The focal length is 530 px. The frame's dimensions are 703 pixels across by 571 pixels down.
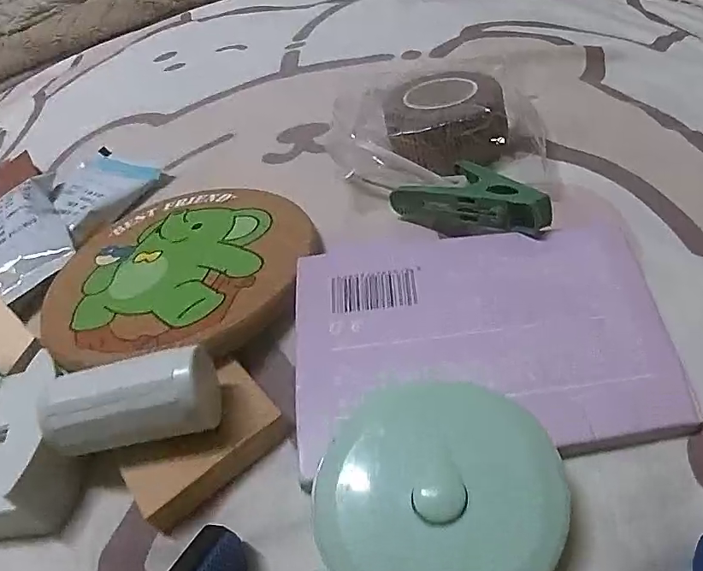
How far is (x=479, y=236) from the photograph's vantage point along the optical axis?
5.68 inches

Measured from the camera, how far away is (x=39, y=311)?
173mm

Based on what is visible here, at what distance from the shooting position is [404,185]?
18.5cm

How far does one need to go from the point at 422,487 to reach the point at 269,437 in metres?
0.044

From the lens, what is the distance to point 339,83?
0.269 meters

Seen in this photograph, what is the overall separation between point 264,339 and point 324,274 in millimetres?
24

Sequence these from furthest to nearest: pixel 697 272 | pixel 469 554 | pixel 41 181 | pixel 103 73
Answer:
1. pixel 103 73
2. pixel 41 181
3. pixel 697 272
4. pixel 469 554

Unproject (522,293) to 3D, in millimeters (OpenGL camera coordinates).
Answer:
(43, -2, -129)

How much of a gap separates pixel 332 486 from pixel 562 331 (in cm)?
6.7

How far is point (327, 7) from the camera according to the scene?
0.406 metres

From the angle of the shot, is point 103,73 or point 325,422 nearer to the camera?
point 325,422

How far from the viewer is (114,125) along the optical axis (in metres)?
0.297

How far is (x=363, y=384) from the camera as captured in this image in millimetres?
120

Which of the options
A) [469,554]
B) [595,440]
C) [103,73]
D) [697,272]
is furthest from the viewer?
[103,73]

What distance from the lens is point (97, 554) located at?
105 millimetres

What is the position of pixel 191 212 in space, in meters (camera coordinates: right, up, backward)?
(-0.060, 0.028, -0.190)

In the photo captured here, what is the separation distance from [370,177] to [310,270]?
61 millimetres

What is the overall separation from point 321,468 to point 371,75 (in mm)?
228

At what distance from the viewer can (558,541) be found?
80mm

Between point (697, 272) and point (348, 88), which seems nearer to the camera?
point (697, 272)

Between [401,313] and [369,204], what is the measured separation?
62 mm

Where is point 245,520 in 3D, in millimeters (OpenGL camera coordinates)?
(-25, -49, -106)

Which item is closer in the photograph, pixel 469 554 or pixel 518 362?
pixel 469 554
